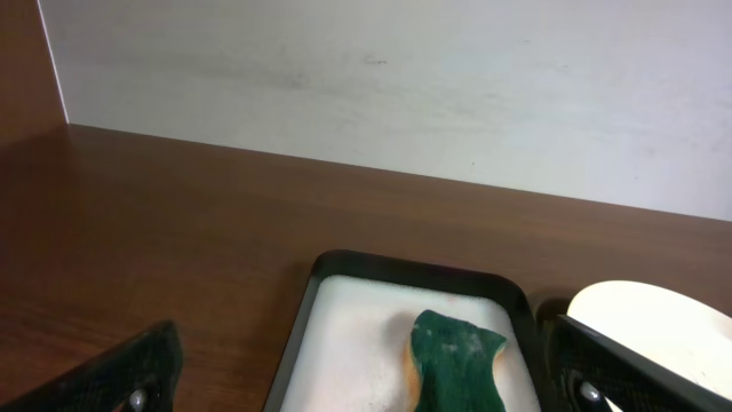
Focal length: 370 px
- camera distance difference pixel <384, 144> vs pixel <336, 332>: 12.5 in
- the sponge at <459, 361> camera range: 10.3 in
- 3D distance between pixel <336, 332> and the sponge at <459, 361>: 3.9 in
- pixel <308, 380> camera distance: 10.3 in
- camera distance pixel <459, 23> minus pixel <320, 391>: 10.7 in
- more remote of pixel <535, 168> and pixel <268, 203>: pixel <535, 168>
